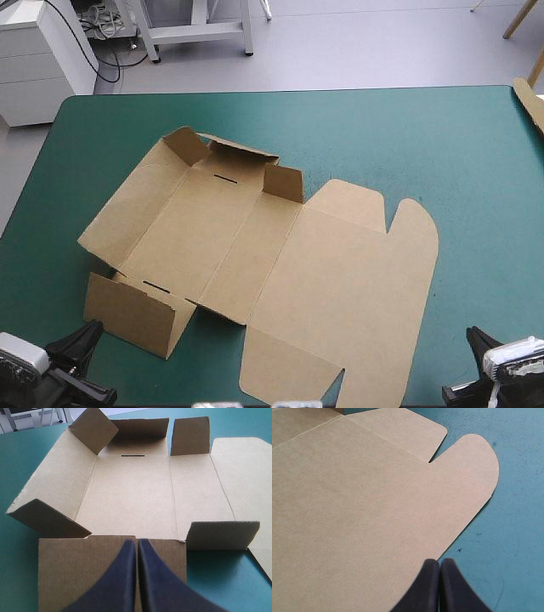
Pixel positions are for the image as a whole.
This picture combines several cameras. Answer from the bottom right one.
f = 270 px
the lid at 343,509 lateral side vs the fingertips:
left
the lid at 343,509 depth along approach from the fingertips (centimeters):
19
